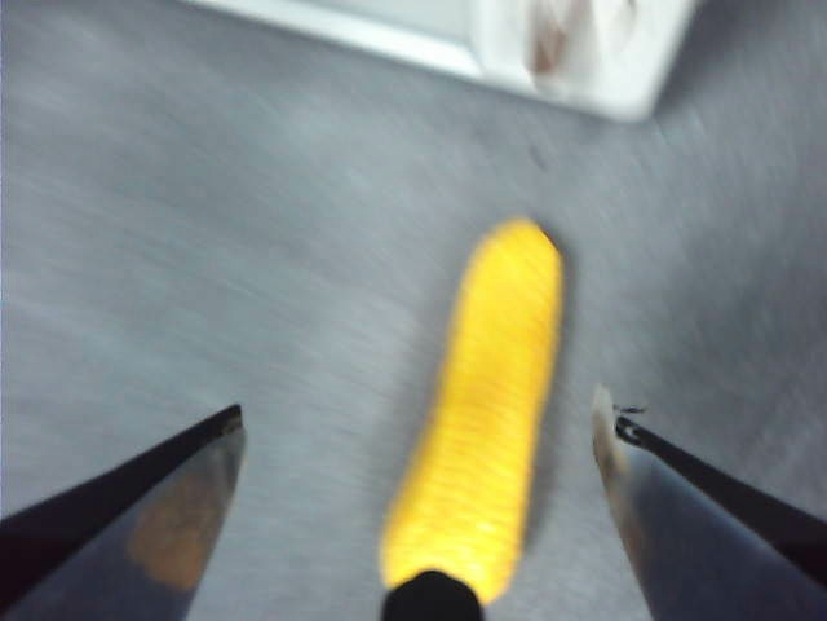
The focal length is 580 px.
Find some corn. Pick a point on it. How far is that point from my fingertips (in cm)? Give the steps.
Where the fingertips would meet: at (423, 421), depth ≈ 13.4 cm
Corn: at (485, 400), depth ≈ 20.5 cm
Ahead = object depth - fingertip depth = 20.5 - 13.4 = 7.1 cm
Right of the fingertips ≈ 2.2 cm
Down from the fingertips ≈ 0.6 cm
Distance = √(ahead² + right² + down²) = √(7.1² + 2.2² + 0.6²) = 7.5 cm
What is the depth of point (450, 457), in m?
0.200
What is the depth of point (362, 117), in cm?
25.5
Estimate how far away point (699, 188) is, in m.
0.232
